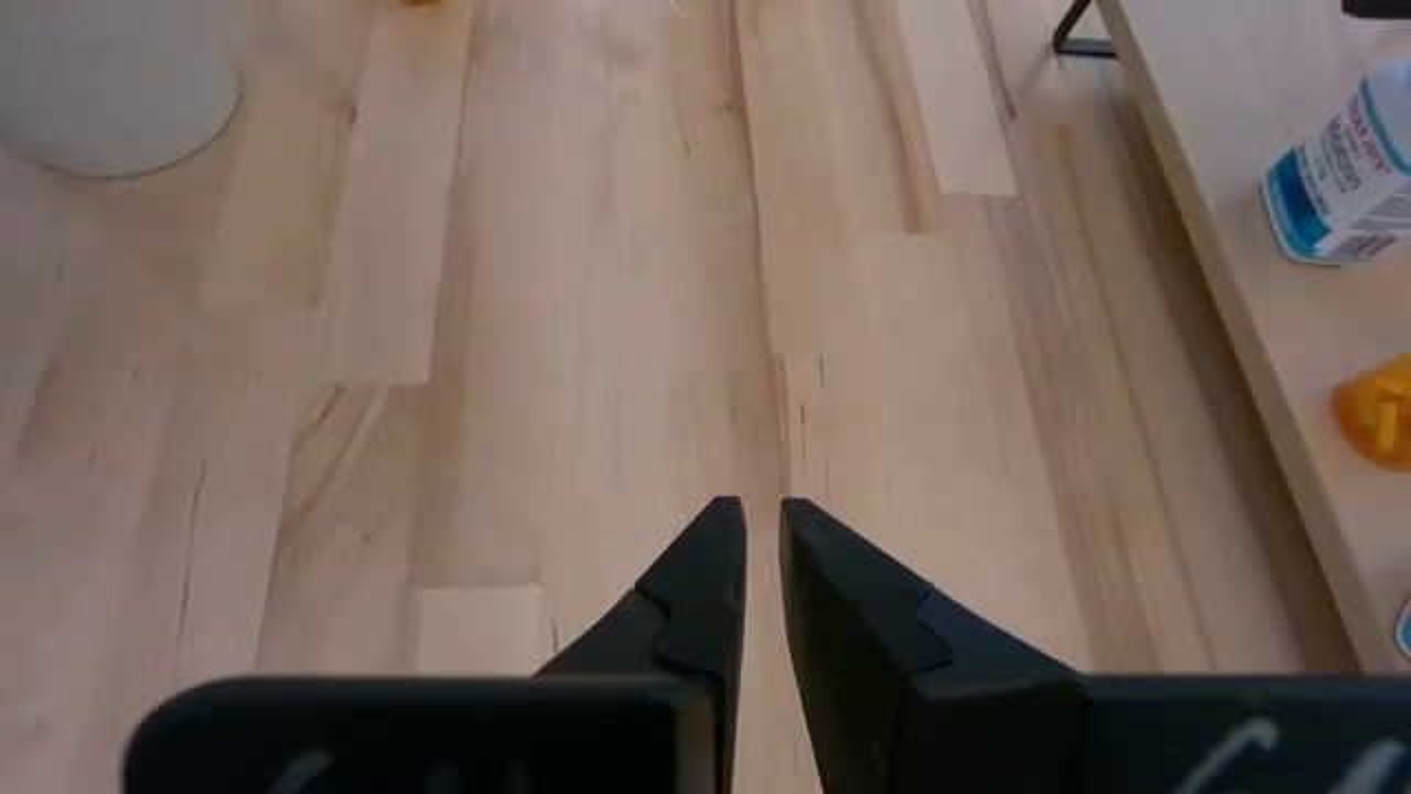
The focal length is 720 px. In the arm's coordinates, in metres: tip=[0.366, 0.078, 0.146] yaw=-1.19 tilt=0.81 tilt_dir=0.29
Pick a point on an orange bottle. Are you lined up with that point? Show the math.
Orange bottle: pixel (1374, 395)
Where the gripper would land if it went straight down: (687, 652)
Offset right in the picture ≈ 0.250 m
Offset up in the picture ≈ 0.086 m
Picture right, in the arm's axes = (cos(yaw), sin(yaw)) = (cos(-1.19), sin(-1.19)) = (0.372, -0.928)
Picture up, in the arm's axes = (-sin(yaw), cos(yaw)) = (0.928, 0.372)
Move = offset right × picture right + offset up × picture up = 0.250 × (0.372, -0.928) + 0.086 × (0.928, 0.372) = (0.173, -0.200) m
Target = tip + move = (0.366, 0.078) + (0.173, -0.200) = (0.539, -0.122) m
Length of the move = √(0.173² + (-0.200)²) = 0.264 m
Lined up (within 0.02 m)? 0.264 ≥ 0.02, so no
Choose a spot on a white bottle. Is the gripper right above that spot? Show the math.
White bottle: pixel (1339, 179)
Where the gripper would land if it went straight down: (687, 652)
Offset right in the picture ≈ 0.243 m
Offset up in the picture ≈ 0.166 m
Picture right, in the arm's axes = (cos(yaw), sin(yaw)) = (cos(-1.19), sin(-1.19)) = (0.372, -0.928)
Picture up, in the arm's axes = (-sin(yaw), cos(yaw)) = (0.928, 0.372)
Move = offset right × picture right + offset up × picture up = 0.243 × (0.372, -0.928) + 0.166 × (0.928, 0.372) = (0.244, -0.164) m
Target = tip + move = (0.366, 0.078) + (0.244, -0.164) = (0.610, -0.086) m
Length of the move = √(0.244² + (-0.164)²) = 0.294 m
Lined up (within 0.02 m)? 0.294 ≥ 0.02, so no
